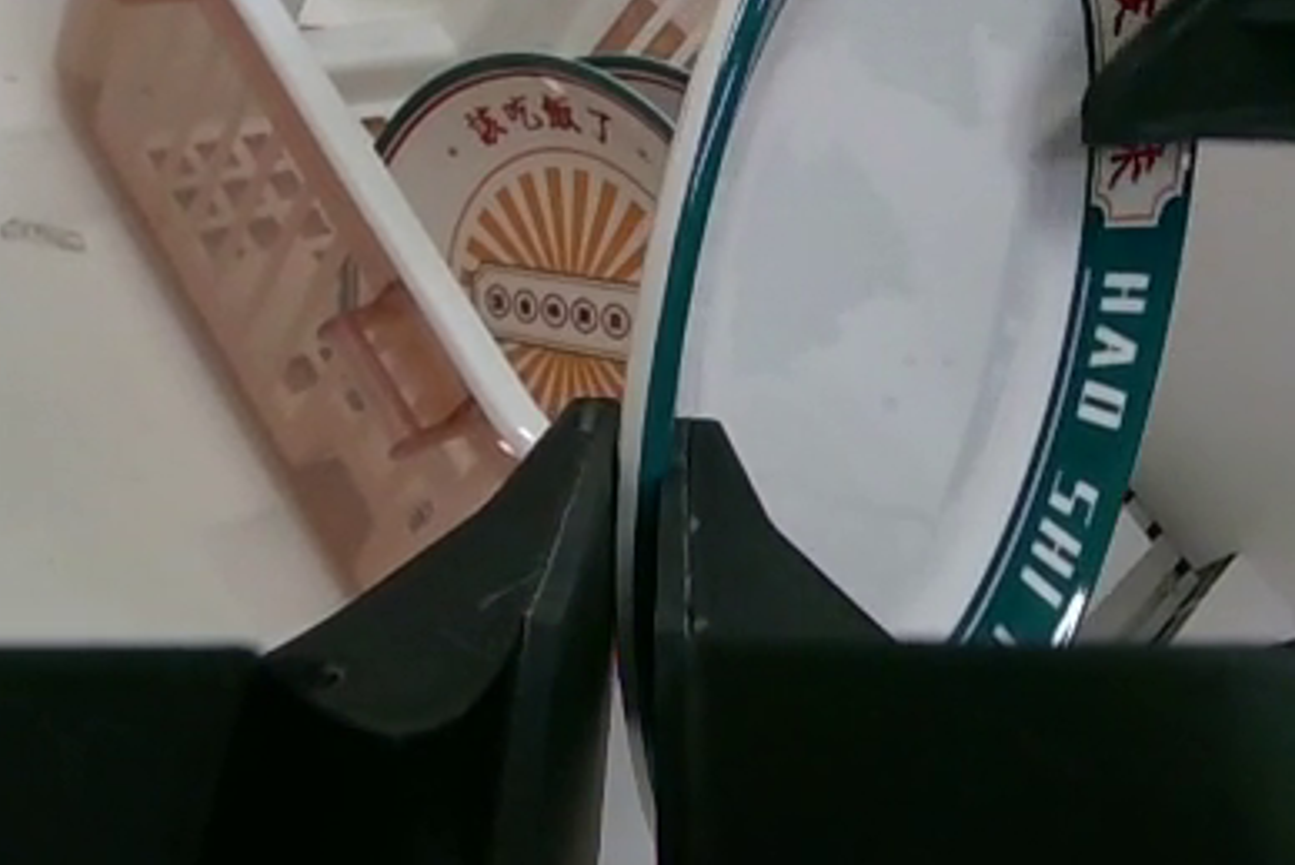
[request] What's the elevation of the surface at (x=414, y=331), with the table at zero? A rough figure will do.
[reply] 15 cm
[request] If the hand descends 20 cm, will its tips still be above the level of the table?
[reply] Yes
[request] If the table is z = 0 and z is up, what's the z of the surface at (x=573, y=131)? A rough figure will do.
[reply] 17 cm
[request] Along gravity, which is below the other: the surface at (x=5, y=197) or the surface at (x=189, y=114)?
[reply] The surface at (x=5, y=197)
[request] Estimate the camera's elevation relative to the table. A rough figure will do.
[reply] 43 cm
